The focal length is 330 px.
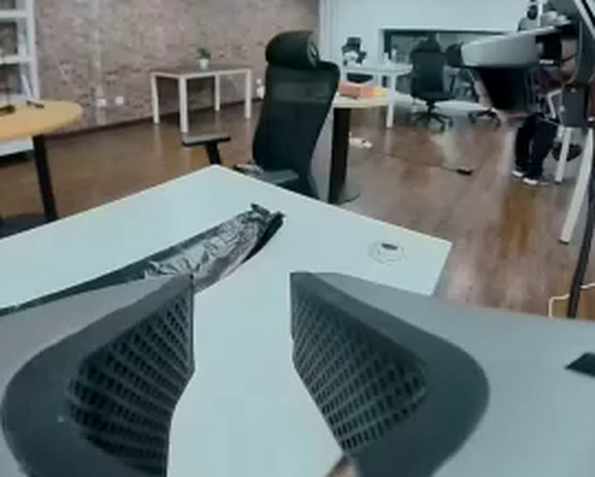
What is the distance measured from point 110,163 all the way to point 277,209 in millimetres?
2679

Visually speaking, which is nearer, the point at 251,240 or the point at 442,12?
the point at 251,240

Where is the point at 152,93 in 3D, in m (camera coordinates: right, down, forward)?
(-1.931, -1.841, 3.827)

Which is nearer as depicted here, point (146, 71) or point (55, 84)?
point (55, 84)

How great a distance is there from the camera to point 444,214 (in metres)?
2.344

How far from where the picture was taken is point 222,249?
22.33 inches

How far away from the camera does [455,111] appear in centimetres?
497.6

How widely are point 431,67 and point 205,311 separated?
16.403ft

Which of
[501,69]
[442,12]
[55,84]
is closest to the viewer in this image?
[501,69]

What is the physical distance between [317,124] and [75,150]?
2892mm

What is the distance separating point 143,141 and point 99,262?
327.8 cm

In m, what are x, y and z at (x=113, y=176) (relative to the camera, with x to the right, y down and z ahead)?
(-1.533, -0.433, 2.502)

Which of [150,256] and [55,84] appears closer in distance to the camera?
[150,256]

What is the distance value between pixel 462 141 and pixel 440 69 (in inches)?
54.17

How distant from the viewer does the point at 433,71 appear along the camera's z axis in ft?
14.075

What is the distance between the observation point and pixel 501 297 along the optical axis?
5.421ft

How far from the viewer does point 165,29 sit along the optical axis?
3.548 m

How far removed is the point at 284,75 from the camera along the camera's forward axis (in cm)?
135.4

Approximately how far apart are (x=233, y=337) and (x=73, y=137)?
3927 millimetres

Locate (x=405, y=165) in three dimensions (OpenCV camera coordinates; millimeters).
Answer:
(1018, -630, 3072)

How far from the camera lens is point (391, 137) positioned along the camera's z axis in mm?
3808

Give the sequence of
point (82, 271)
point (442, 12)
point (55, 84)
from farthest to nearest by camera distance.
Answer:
point (442, 12)
point (55, 84)
point (82, 271)

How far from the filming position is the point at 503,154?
340.3 centimetres
